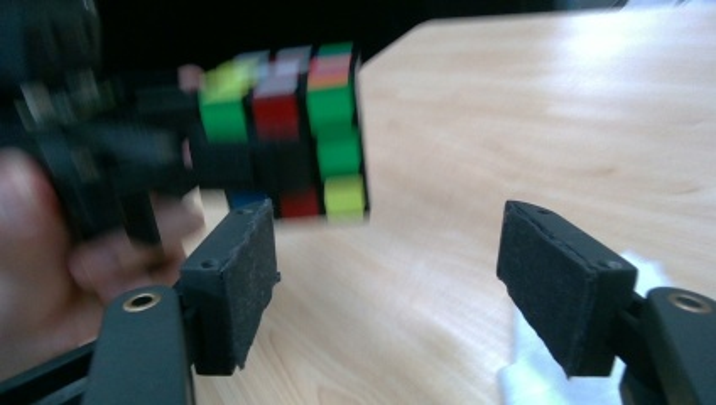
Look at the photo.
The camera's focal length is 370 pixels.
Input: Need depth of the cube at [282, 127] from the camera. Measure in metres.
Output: approximately 0.13 metres
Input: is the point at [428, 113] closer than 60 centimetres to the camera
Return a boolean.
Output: true
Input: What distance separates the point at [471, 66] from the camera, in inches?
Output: approximately 17 inches
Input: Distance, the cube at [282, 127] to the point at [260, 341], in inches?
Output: approximately 7 inches
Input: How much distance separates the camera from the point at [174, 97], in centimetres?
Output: approximately 18 centimetres
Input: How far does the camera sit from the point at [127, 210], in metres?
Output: approximately 0.13 metres
